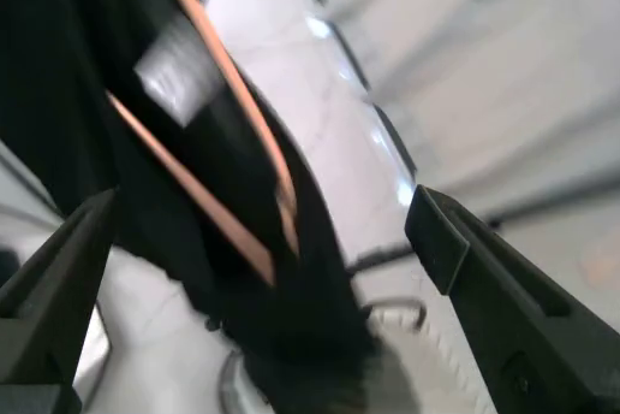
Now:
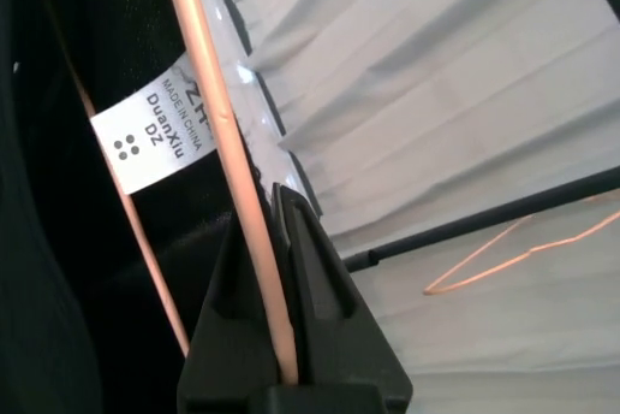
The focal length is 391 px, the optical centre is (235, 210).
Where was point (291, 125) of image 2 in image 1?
[375, 77]
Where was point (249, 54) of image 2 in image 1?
[323, 4]
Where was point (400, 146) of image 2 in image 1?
[510, 85]
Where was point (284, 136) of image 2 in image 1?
[368, 90]
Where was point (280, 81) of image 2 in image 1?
[358, 29]
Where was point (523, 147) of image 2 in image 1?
out of view
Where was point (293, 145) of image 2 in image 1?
[379, 98]
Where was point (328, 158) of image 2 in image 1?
[418, 109]
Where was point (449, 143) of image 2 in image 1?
[579, 74]
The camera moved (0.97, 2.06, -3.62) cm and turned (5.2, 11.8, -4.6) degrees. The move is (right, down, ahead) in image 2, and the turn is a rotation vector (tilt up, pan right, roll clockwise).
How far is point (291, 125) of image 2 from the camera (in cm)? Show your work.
Same point in image 1: (375, 77)
Lens distortion: small
Corrected for the turn = (375, 77) rotated by (-5.2, -11.8, 4.6) degrees = (295, 129)
Disparity in x = 295 − 291 = 4 px, too small to triangulate
Estimated depth ≈ 166.1 cm
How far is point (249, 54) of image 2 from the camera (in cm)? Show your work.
Same point in image 1: (323, 4)
Lens distortion: small
Corrected for the turn = (323, 4) rotated by (-5.2, -11.8, 4.6) degrees = (253, 56)
Disparity in x = 253 − 249 = 4 px, too small to triangulate
Estimated depth ≈ 173.9 cm
